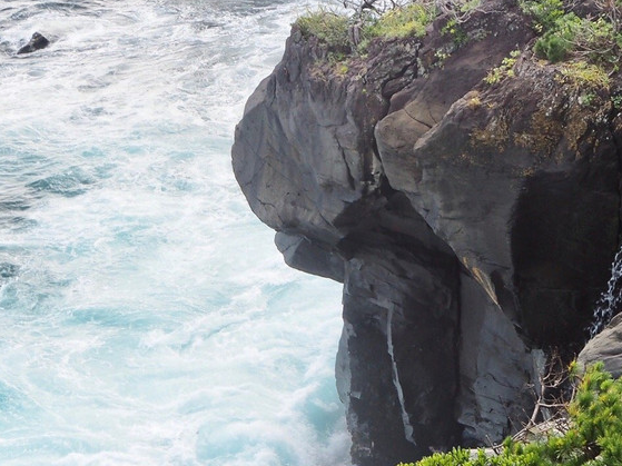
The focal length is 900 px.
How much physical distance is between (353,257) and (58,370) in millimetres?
7572

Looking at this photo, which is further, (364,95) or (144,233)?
(144,233)

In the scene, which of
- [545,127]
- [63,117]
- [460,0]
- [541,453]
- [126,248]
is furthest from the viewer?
[63,117]

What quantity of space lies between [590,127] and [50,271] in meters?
15.9

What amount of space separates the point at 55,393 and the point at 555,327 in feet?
38.1

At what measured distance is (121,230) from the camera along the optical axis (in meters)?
24.9

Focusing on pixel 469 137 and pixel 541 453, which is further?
pixel 469 137

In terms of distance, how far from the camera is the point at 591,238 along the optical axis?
12.5 meters

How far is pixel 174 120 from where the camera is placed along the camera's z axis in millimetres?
28879

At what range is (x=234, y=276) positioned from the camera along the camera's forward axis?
23365 millimetres

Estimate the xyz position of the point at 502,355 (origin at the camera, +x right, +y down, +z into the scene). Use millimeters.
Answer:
(3329, 2131, 15325)

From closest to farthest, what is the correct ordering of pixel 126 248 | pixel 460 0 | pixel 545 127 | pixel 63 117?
pixel 545 127 → pixel 460 0 → pixel 126 248 → pixel 63 117

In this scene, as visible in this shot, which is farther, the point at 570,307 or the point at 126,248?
the point at 126,248

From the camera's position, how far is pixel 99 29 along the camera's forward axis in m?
35.8

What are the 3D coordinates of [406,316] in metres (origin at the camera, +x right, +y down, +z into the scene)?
(1.80, 1.57, 16.72)

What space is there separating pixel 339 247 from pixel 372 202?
206 centimetres

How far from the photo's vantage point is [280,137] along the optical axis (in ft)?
57.9

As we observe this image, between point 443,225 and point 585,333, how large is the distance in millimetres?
2692

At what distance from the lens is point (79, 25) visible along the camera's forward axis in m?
36.3

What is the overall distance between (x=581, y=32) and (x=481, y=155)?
2429mm

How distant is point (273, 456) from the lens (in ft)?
60.8

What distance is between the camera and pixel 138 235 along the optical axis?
80.9ft

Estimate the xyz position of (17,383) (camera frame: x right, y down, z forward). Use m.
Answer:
(-6.37, 3.28, 20.44)
